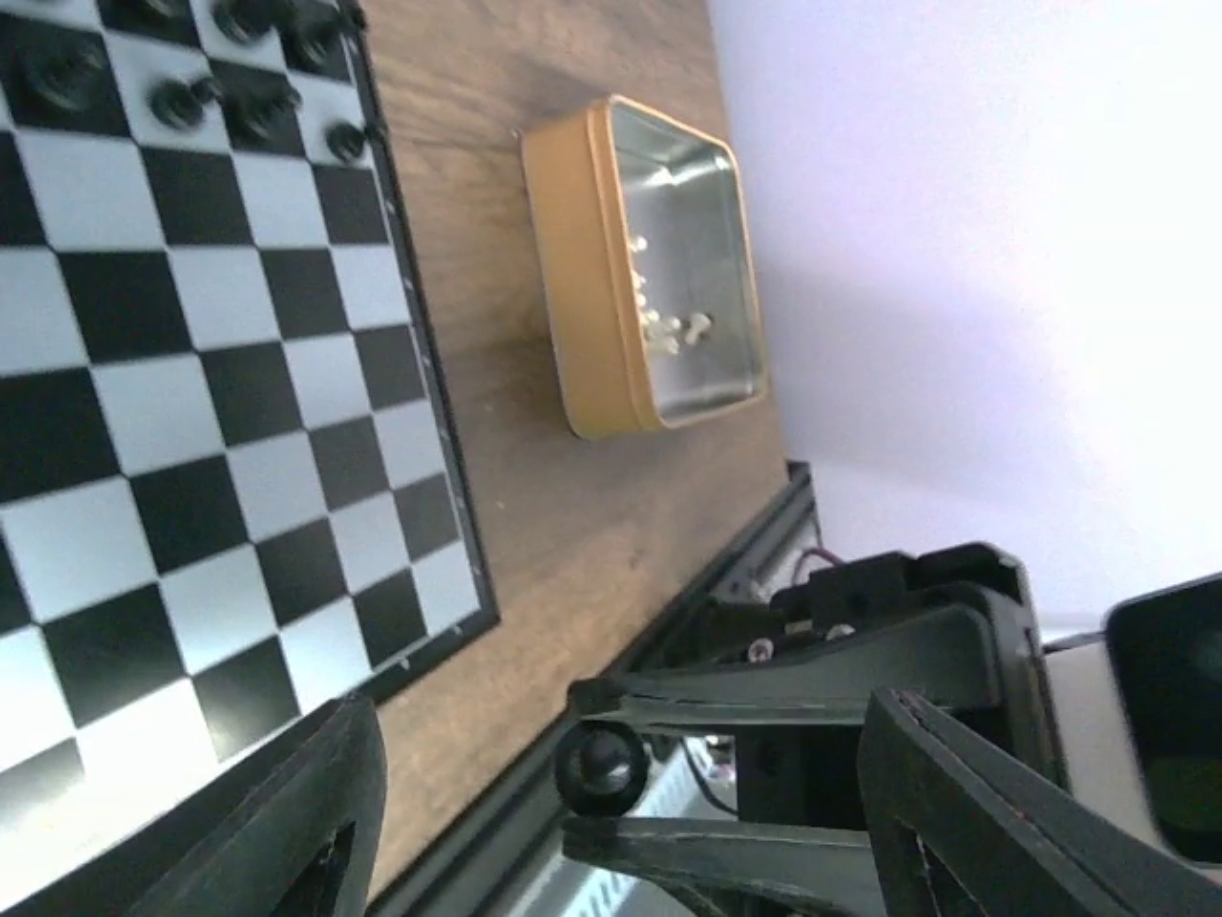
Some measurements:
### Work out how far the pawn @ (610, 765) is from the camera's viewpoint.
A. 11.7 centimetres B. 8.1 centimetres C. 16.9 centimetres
A.

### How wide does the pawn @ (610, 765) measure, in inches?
0.6 inches

